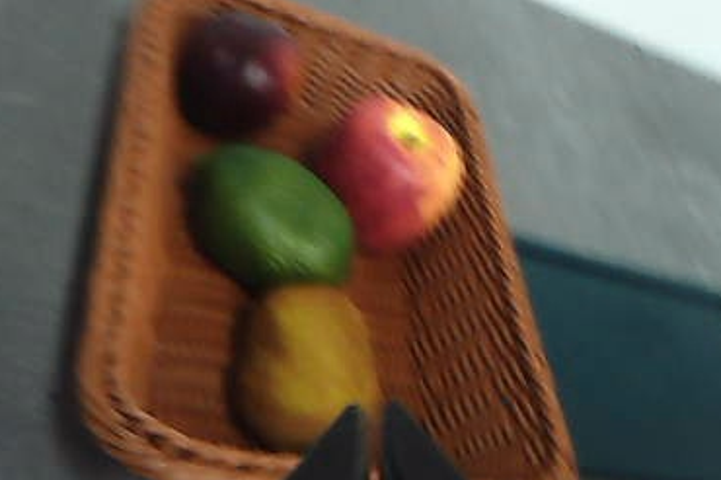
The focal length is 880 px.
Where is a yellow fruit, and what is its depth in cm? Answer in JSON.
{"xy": [306, 363], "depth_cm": 33.1}
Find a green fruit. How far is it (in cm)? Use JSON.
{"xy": [271, 225], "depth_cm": 37.0}
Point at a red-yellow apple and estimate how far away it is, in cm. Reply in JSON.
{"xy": [388, 159], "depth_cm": 41.0}
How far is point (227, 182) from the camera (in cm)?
37.4
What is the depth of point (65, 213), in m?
0.39
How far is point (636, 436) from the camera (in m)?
0.48
